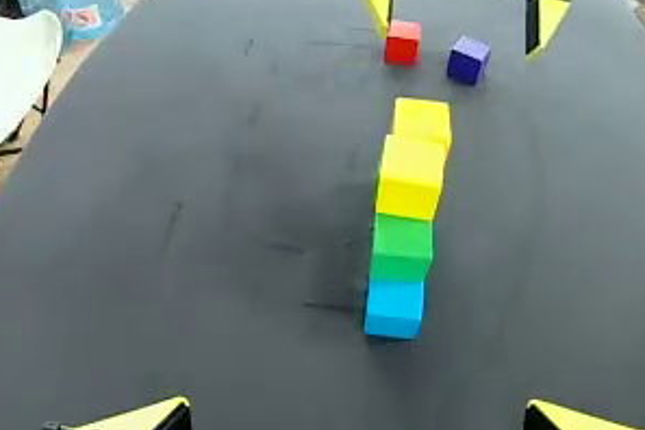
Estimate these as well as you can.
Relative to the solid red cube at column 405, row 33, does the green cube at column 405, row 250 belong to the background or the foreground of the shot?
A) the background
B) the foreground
B)
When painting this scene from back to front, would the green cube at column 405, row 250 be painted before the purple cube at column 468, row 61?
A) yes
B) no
B)
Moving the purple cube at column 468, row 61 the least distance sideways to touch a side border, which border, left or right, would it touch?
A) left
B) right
B)
